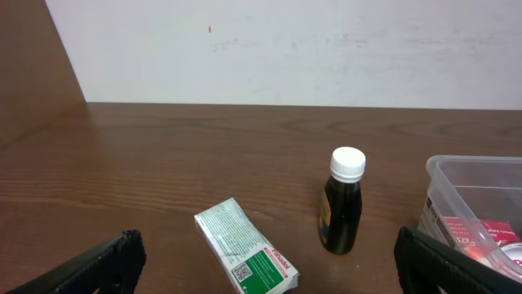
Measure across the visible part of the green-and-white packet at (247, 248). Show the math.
Physical size ≈ 4.6 cm
Endpoints: (225, 269), (263, 235)
Apparent size = √((263 − 225)² + (269 − 235)²) = 51 px
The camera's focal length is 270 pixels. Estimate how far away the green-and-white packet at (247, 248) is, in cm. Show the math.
Depth = focal length × physical size / apparent size = 270 × 4.6 / 51 = 24.4 cm
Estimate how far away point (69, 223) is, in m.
0.325
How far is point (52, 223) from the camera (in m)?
0.326
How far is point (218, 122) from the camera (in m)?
0.548
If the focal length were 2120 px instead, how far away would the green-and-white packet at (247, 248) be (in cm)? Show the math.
Depth = focal length × physical size / apparent size = 2120 × 4.6 / 51 = 191.2 cm
